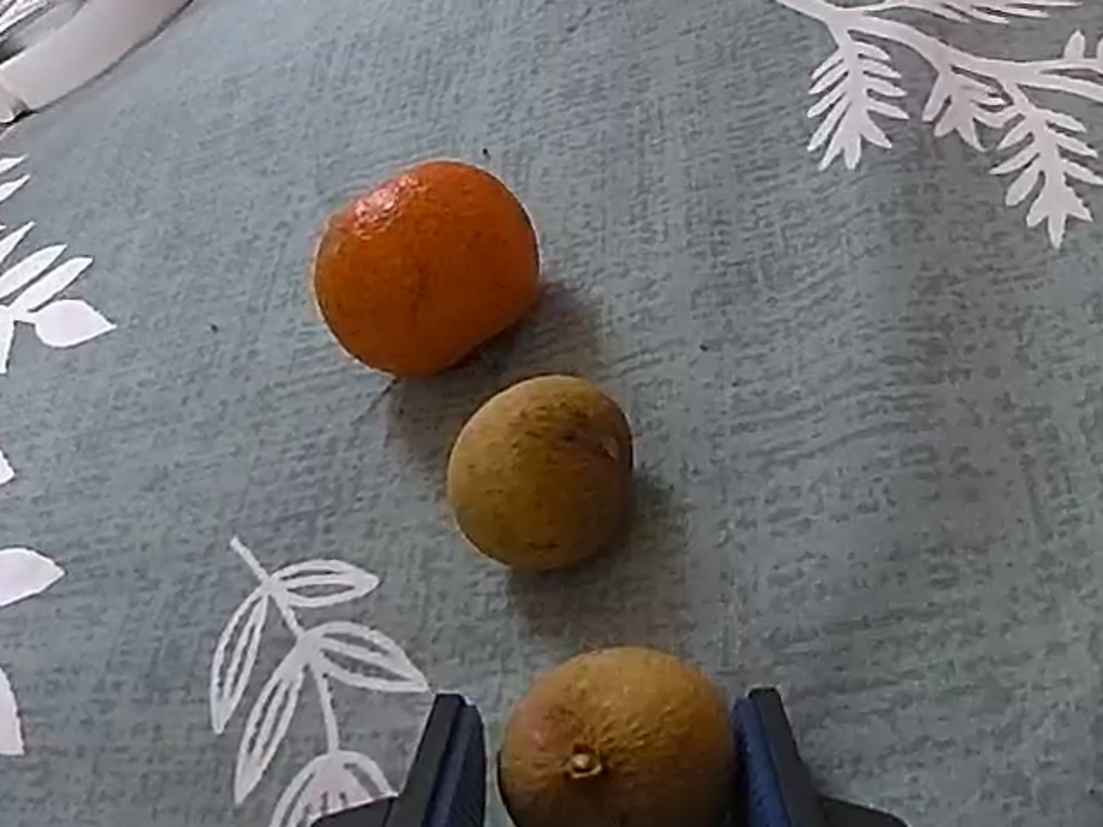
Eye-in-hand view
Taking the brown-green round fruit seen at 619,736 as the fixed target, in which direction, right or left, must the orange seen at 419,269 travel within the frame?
Right

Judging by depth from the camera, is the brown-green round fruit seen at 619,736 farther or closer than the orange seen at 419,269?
Closer

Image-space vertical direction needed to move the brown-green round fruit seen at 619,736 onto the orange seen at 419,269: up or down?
Up

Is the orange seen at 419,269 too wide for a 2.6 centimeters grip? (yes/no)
Yes

